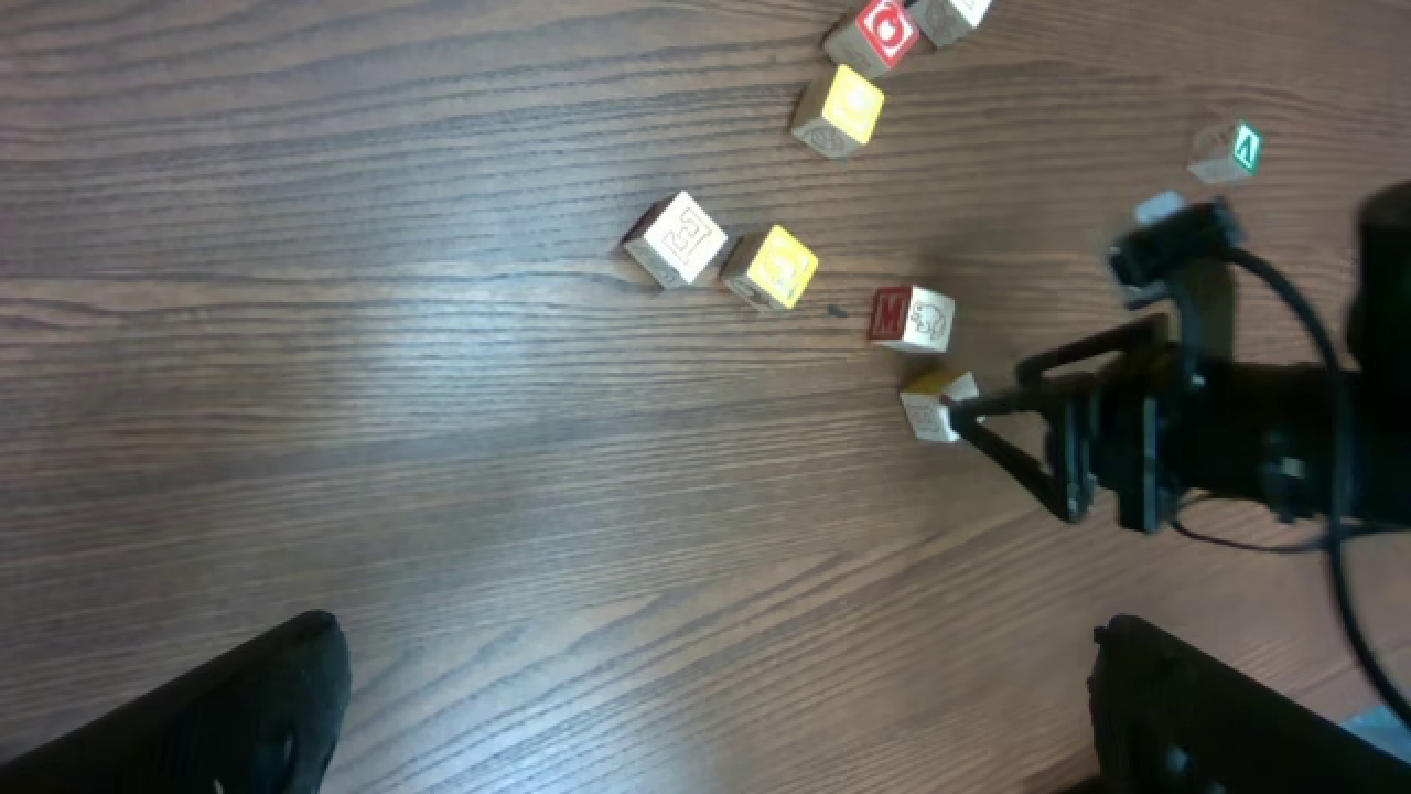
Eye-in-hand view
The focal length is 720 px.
What's the minimum gripper opening that fits around the animal block at (841,109)?
a: 11 mm
b: 6 mm
c: 21 mm
d: 40 mm
Answer:
d: 40 mm
Measured side to side, is the small wooden block at (913,316) larger than 30 mm?
a: No
b: Yes
Answer:
b: Yes
how far apart the animal block at (841,109) and the small wooden block at (913,316)
a: 202 mm
b: 109 mm
c: 59 mm
Answer:
b: 109 mm
